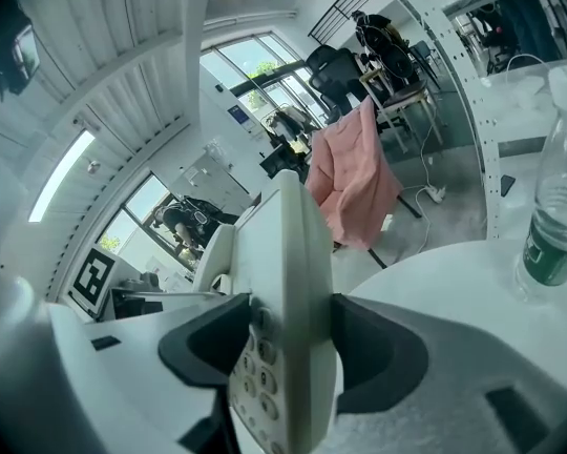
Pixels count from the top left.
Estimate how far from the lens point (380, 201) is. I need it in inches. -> about 29 in
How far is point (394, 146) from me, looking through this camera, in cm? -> about 116 cm
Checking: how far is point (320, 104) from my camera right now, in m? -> about 4.27 m
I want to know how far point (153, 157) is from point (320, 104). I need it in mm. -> about 5030 mm
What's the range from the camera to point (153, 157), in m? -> about 2.37 m
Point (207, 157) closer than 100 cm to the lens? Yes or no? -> no
